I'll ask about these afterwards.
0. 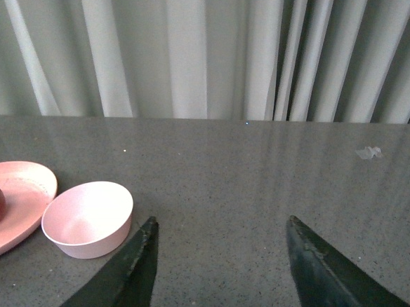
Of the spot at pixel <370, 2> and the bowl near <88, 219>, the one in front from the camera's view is the bowl near <88, 219>.
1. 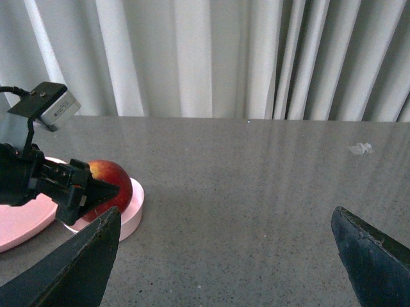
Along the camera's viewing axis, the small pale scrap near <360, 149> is 578 mm out.
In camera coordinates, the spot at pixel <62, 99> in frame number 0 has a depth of 716 mm.
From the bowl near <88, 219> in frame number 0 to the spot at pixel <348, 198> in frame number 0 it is 418 mm.
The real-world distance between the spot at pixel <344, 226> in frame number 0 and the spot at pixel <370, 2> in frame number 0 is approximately 457 mm.
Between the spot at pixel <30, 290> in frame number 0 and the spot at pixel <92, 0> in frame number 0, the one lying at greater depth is the spot at pixel <92, 0> in frame number 0.
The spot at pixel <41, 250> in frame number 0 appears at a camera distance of 365 mm.
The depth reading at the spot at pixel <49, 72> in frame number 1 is 678 mm.
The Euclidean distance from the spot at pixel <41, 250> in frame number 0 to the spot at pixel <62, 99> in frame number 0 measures 468 mm.
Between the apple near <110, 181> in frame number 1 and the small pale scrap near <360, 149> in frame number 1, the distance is 538 mm.
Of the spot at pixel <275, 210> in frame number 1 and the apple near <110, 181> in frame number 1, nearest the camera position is the apple near <110, 181> in frame number 1.
